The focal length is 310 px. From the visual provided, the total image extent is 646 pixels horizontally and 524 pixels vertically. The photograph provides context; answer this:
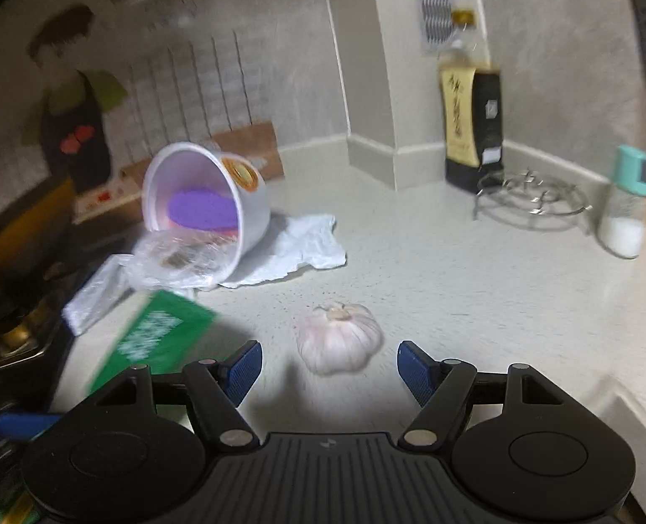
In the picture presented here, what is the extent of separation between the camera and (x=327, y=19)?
464 mm

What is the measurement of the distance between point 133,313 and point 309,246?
0.20 m

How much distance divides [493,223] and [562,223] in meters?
0.10

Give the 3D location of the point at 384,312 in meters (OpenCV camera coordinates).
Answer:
(0.047, 0.039, 0.234)

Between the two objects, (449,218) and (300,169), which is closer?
(449,218)

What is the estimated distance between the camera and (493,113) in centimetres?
33.3

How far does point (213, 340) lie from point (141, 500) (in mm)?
214

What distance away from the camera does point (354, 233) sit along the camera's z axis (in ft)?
1.16

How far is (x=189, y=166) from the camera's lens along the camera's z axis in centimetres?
29.7

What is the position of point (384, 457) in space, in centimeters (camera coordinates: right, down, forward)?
(1.1, 3.6, 4.9)

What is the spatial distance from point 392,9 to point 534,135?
276mm

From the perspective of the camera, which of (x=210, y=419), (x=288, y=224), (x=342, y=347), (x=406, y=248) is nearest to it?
(x=210, y=419)

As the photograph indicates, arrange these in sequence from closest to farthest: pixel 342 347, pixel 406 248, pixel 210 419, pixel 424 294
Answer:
pixel 210 419 < pixel 342 347 < pixel 424 294 < pixel 406 248

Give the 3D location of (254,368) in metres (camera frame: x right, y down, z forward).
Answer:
(-0.029, 0.045, 0.124)

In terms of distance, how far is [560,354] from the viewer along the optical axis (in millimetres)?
161

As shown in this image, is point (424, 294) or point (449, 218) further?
point (449, 218)

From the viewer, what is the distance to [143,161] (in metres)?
0.51

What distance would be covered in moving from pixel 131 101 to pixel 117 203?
0.20m

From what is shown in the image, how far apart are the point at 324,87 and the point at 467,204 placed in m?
0.36

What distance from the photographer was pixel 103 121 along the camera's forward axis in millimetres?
439

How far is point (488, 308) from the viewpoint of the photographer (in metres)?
0.21

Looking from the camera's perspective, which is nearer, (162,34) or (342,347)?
(342,347)

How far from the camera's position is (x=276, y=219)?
417 mm
